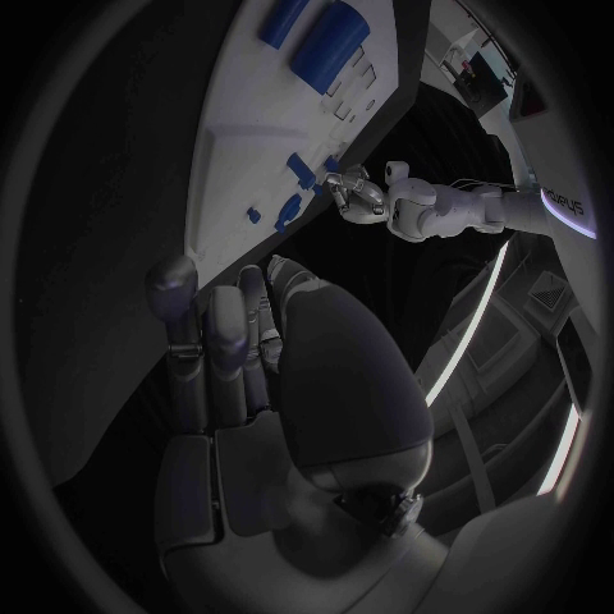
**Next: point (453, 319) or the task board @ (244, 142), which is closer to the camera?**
the task board @ (244, 142)

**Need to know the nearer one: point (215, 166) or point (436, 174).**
point (215, 166)

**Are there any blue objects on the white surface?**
Yes, there are several blue objects on the white surface.

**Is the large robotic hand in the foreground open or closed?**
It appears open.

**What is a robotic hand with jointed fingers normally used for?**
It is normally used for grasping and manipulating objects.

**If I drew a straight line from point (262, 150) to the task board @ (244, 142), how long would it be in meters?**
approx. 0.027m

